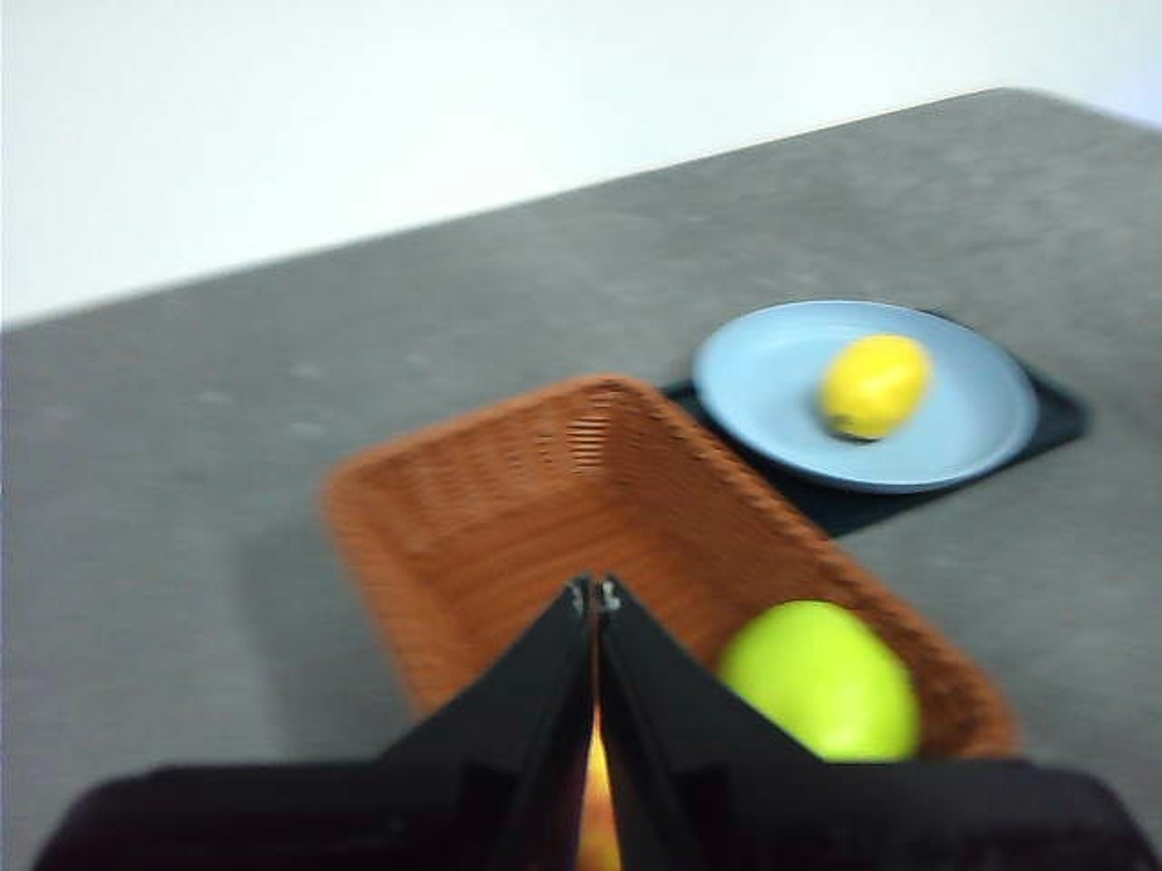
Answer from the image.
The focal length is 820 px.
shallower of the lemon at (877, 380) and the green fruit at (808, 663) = the green fruit
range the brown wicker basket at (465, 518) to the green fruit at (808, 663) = 224 millimetres
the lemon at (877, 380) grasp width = 74 millimetres
